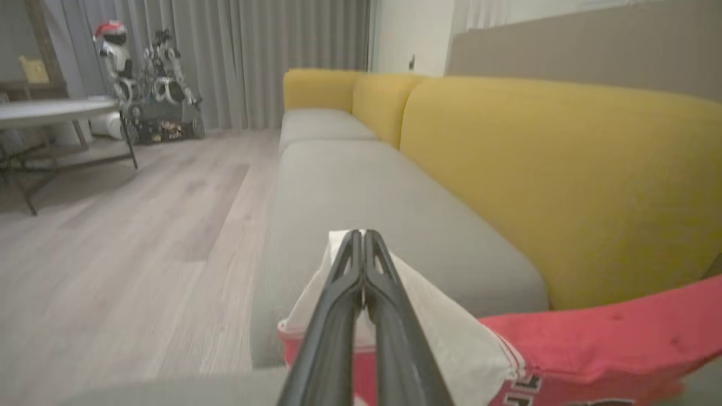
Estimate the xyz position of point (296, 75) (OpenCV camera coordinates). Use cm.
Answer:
(-58.4, -126.7, 247.6)

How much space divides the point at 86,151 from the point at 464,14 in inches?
117.73

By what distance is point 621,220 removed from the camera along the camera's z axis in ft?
1.471

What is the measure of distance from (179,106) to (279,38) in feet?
4.262

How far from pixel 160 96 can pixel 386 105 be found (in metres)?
2.367

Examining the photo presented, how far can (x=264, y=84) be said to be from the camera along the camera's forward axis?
3168mm

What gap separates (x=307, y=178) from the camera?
865 mm

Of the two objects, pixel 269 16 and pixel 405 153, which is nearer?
pixel 405 153

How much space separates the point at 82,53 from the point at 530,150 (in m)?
4.116

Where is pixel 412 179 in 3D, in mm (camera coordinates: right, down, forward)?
(170, -117, 916)

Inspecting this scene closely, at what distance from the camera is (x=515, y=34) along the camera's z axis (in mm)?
1058

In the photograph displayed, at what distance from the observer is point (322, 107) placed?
100.96 inches

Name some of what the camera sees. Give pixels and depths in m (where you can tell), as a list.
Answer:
- low table (45, 110)
- yellow backrest (564, 170): 0.542 m

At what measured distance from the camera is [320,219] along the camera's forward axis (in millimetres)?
626

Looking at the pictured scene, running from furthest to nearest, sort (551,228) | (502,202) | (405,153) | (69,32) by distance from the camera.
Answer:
(69,32) → (405,153) → (502,202) → (551,228)

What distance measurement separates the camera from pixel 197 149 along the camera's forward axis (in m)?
2.411

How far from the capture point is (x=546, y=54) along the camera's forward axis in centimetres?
92.5

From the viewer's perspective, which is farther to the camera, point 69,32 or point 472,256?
point 69,32
